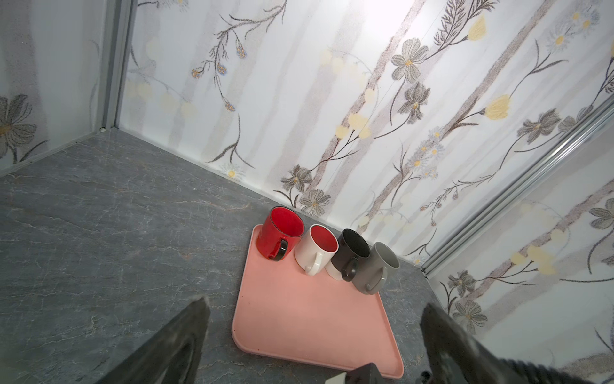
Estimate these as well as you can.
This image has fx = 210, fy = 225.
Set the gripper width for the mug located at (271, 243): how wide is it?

8.3 cm

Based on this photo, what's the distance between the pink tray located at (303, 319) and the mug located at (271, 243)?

15.3 cm

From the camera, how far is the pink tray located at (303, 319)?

42.4 cm

